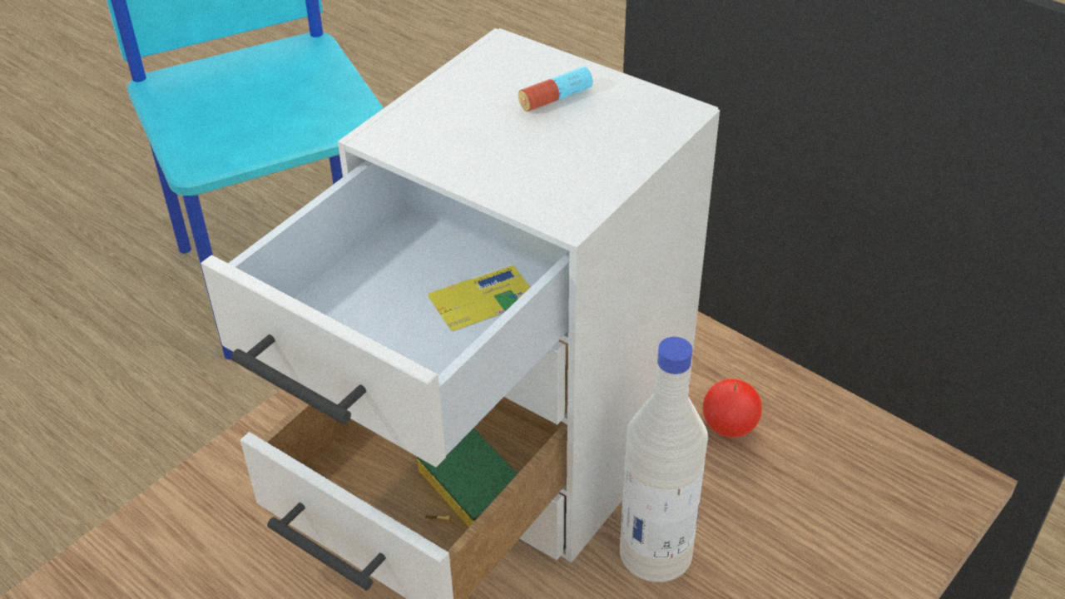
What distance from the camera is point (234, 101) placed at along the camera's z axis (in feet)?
8.013

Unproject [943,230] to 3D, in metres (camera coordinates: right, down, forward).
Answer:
(0.518, -0.088, 1.548)

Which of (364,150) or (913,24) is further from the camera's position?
(913,24)

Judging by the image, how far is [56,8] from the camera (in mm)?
3635

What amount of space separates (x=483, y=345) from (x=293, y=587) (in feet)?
1.501

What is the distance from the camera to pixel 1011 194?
145.5 cm

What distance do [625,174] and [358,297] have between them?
0.261 meters

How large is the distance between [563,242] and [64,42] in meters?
2.927

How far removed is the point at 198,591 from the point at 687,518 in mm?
503

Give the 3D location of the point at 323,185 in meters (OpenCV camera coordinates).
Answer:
(-0.510, -0.277, 2.991)

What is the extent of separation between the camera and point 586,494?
1232 mm

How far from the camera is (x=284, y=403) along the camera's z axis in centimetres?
144.5

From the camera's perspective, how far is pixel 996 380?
1.622 meters

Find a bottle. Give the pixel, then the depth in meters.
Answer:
(663,472), 1.139 meters

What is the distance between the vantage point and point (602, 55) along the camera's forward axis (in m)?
3.411

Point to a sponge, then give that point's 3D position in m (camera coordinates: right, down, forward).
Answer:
(469,476), at (-0.060, 0.170, 1.182)

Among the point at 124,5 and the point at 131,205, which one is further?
the point at 131,205

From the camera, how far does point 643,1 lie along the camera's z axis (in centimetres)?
167.5

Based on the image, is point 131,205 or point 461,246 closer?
point 461,246
